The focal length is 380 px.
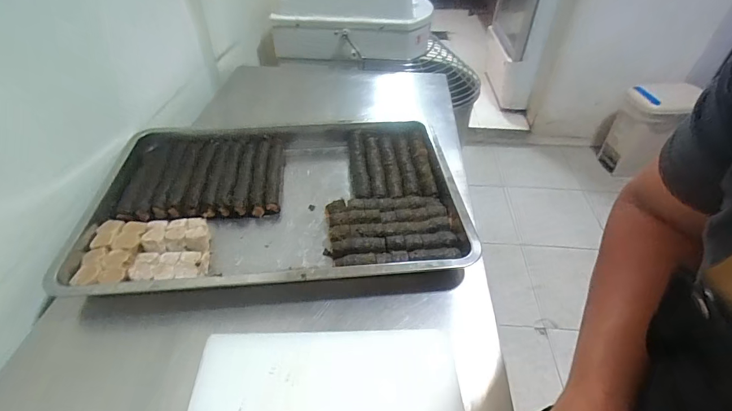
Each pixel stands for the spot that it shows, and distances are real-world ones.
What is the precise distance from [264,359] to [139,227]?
0.988ft

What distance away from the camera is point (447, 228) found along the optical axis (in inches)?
23.41

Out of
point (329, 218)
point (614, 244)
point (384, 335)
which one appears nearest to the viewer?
point (614, 244)

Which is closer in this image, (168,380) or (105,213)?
(168,380)

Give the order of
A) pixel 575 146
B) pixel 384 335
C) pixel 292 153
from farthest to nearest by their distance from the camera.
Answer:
pixel 575 146, pixel 292 153, pixel 384 335

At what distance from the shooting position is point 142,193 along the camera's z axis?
2.079 feet

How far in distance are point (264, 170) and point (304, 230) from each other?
0.152 meters

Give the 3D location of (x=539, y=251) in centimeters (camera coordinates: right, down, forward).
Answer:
(72.1, 19.1, 158.4)

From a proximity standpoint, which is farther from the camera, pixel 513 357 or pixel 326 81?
pixel 513 357

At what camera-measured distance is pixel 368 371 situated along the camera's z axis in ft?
1.471

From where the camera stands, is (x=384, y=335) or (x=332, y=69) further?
(x=332, y=69)

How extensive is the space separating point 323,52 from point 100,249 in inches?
37.69

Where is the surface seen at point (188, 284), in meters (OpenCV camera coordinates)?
(-0.230, 0.103, 0.496)

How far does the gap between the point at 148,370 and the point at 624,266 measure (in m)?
0.569

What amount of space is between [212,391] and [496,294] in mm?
1288

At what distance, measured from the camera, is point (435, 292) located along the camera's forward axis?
540mm

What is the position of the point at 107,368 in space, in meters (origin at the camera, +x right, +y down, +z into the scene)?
(-0.338, 0.213, 0.498)

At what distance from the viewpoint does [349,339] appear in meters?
0.477

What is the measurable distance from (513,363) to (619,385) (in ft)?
3.606

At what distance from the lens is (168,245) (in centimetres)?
56.2

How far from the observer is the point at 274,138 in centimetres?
76.4

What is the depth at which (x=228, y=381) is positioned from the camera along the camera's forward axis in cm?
43.4

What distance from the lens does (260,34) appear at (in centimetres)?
114.2
